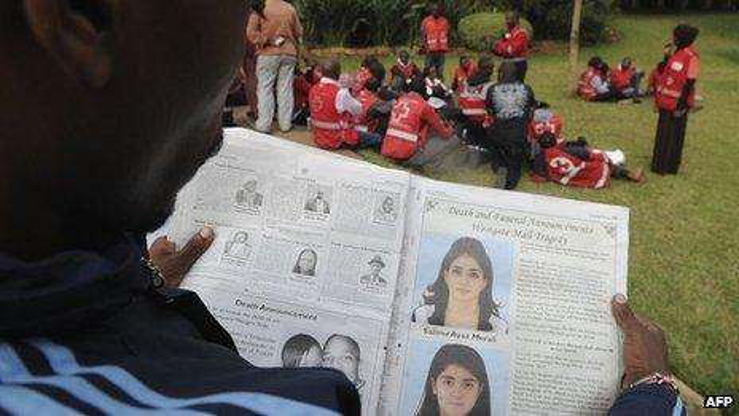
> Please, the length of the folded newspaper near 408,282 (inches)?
21.4 inches
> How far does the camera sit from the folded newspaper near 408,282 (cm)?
151.1 centimeters
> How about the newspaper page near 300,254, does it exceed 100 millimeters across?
yes
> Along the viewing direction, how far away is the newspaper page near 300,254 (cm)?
152.2 centimeters
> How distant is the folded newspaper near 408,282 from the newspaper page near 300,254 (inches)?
5.2 inches
